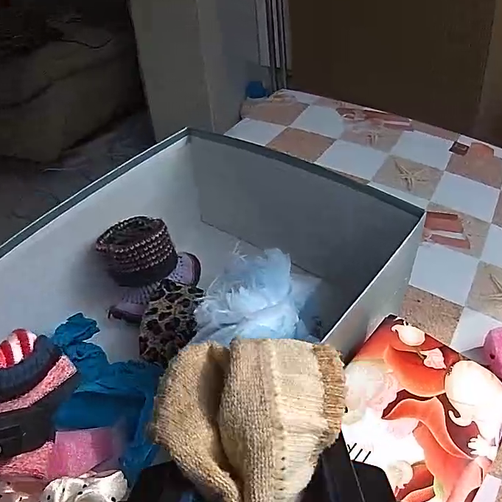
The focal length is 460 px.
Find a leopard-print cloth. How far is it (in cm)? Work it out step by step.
Position in the image: (166, 328)
Endpoints: (158, 363), (179, 283)
Apparent size = √((179 − 158)² + (363 − 283)²) = 83 px
Physical size ≈ 5.5 cm
Depth = focal length × physical size / apparent size = 460 × 5.5 / 83 = 30.5 cm
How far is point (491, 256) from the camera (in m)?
0.369
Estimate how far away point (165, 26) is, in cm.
111.2
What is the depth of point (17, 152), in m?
1.417
